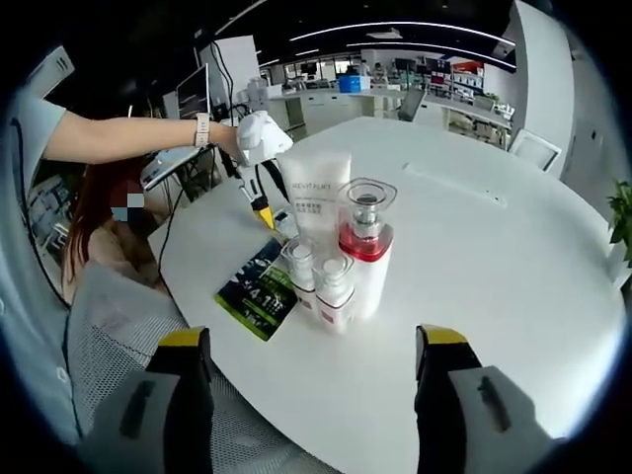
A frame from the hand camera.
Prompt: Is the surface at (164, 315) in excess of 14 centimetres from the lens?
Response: Yep.

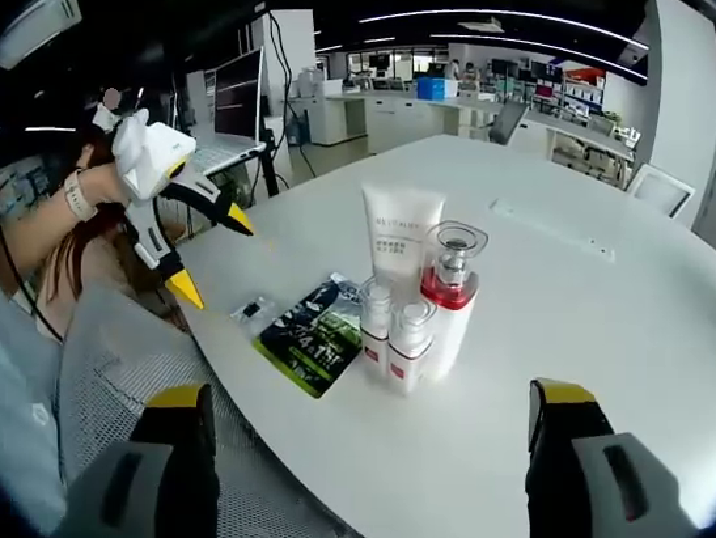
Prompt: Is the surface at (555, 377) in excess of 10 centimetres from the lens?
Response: Yep.

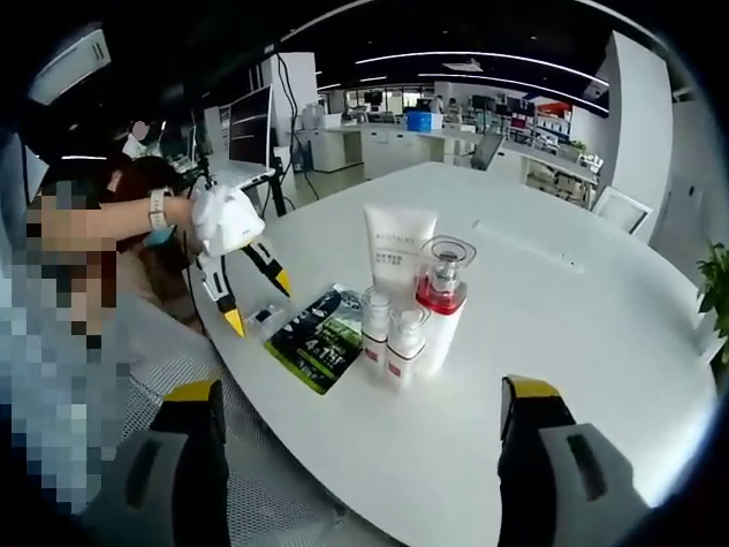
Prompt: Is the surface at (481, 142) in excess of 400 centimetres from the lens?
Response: Nope.

